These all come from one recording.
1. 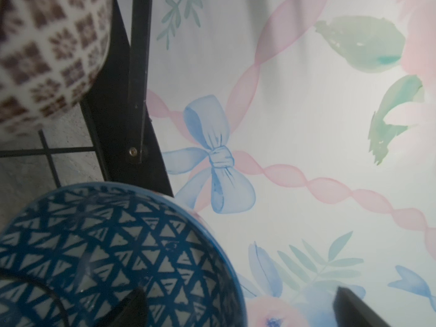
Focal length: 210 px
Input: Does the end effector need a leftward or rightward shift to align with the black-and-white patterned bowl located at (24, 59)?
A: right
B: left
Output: B
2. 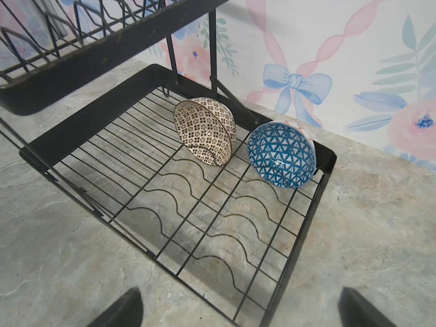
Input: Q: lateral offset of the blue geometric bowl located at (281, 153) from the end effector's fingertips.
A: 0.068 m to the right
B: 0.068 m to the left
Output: A
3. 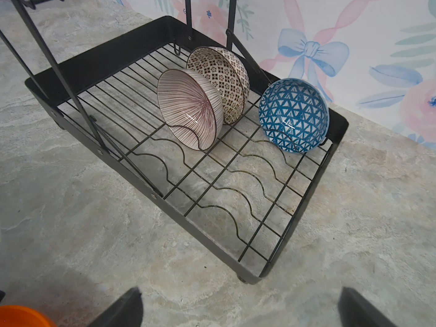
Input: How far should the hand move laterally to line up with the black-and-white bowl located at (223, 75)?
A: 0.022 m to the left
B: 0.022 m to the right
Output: A
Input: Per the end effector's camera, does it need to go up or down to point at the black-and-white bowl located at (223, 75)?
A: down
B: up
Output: B
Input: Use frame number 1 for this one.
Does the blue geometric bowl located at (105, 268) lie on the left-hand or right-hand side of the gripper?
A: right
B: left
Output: B
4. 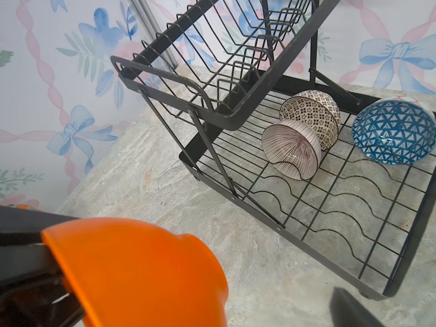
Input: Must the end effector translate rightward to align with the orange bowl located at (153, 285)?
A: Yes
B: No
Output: B
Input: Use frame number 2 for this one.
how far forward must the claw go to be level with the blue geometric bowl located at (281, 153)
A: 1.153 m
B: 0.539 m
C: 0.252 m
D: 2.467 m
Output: C
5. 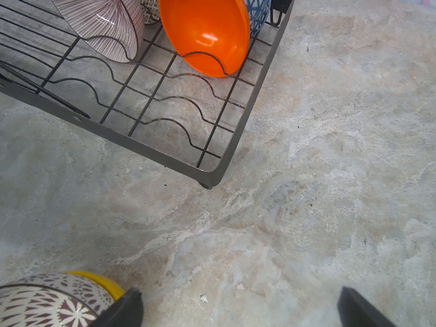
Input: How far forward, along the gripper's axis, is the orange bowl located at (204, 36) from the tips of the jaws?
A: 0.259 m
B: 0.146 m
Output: A
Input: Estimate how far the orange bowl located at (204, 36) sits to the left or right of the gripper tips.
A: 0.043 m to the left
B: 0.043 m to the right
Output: A
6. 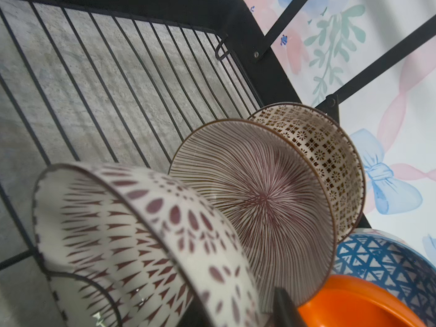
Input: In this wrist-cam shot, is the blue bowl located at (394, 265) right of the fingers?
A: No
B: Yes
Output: B
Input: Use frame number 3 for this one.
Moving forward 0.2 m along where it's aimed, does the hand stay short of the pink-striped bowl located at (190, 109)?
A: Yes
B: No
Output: A
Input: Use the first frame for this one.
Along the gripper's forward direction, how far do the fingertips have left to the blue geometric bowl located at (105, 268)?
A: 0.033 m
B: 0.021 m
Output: A
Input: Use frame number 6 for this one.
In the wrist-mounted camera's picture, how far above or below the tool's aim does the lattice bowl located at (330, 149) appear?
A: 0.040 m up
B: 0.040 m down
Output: A
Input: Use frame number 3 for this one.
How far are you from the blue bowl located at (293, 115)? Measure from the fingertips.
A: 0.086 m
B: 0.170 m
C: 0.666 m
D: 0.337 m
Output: D
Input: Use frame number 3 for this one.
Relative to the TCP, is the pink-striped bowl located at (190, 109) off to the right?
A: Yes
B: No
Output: B
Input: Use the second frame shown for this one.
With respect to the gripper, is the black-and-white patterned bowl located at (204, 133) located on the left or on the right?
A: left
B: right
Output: A
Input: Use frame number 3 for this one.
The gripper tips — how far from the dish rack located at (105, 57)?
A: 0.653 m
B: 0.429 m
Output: B
